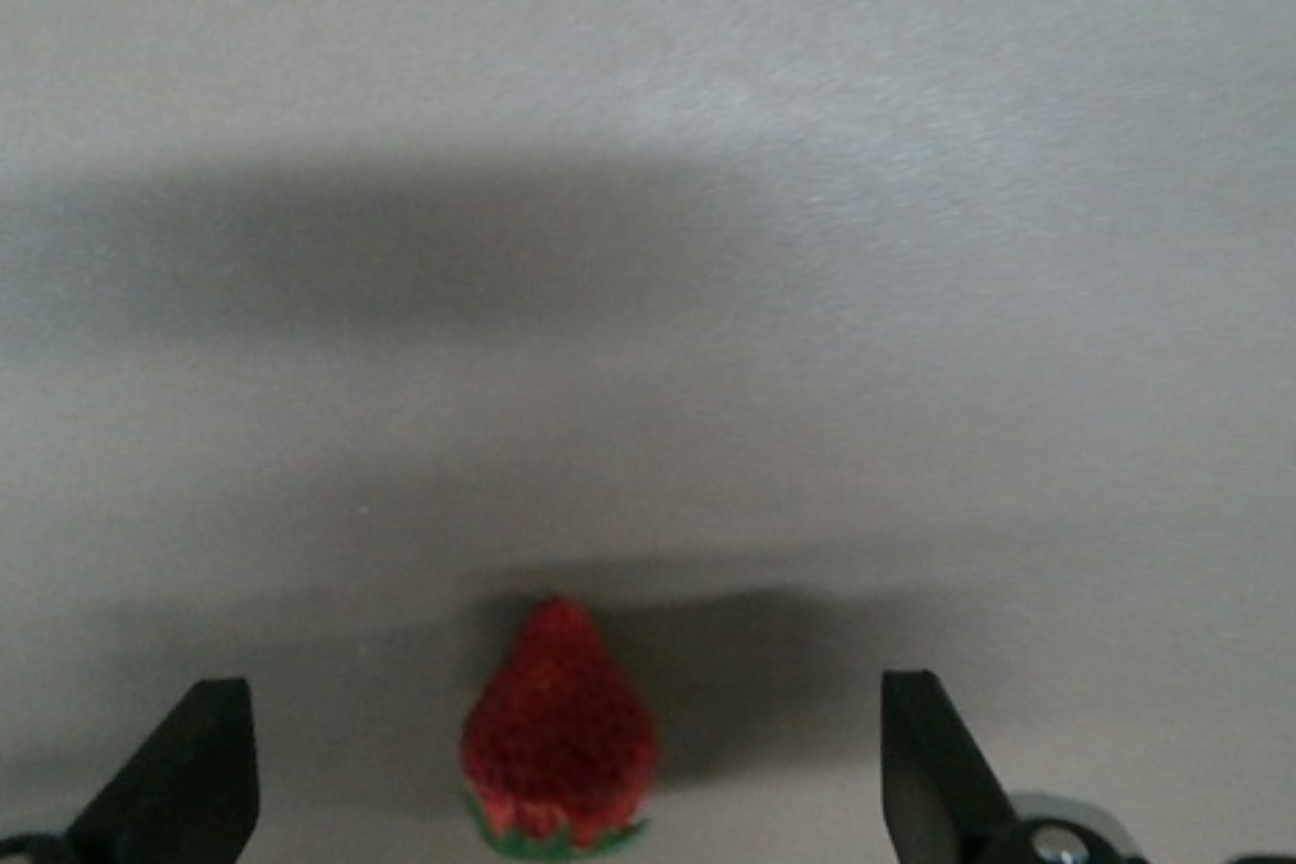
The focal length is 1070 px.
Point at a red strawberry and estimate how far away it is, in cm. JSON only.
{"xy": [557, 741], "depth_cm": 16.7}
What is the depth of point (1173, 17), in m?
0.172
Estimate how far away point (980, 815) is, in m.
0.113
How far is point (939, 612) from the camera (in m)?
0.183
